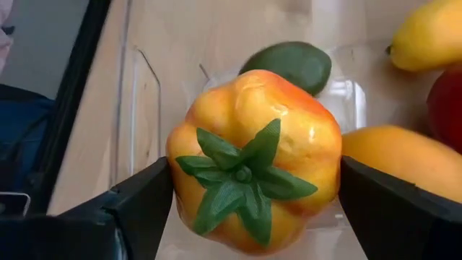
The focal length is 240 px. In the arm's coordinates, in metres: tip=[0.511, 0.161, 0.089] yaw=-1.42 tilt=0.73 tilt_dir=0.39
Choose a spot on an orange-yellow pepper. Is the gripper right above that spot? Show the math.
Orange-yellow pepper: at (233, 110)
Where the gripper would land: (253, 170)
Offset right in the image: about -0.004 m
Offset up in the image: about 0.020 m
Image right, in the arm's axes = (cos(yaw), sin(yaw)) = (cos(-1.42), sin(-1.42)) = (0.150, -0.989)
Image up, in the arm's axes = (-sin(yaw), cos(yaw)) = (0.989, 0.150)
Move = offset right * image right + offset up * image up = -0.004 * (0.150, -0.989) + 0.020 * (0.989, 0.150) = (0.019, 0.007) m
New position = tip + move = (0.511, 0.161) + (0.019, 0.007) = (0.530, 0.168) m
Distance to move = sqrt(0.019^2 + 0.007^2) = 0.02025 m
Lined up (within 0.02 m)? 0.02025 >= 0.02, so no
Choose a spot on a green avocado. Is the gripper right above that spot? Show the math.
Green avocado: at (292, 58)
Where the gripper would land: (253, 170)
Offset right in the image: about 0.026 m
Offset up in the image: about 0.084 m
Image right, in the arm's axes = (cos(yaw), sin(yaw)) = (cos(-1.42), sin(-1.42)) = (0.150, -0.989)
Image up, in the arm's axes = (-sin(yaw), cos(yaw)) = (0.989, 0.150)
Move = offset right * image right + offset up * image up = 0.026 * (0.150, -0.989) + 0.084 * (0.989, 0.150) = (0.087, -0.013) m
New position = tip + move = (0.511, 0.161) + (0.087, -0.013) = (0.598, 0.148) m
Distance to move = sqrt(0.087^2 + (-0.013)^2) = 0.088 m
Lined up (within 0.02 m)? 0.088 >= 0.02, so no
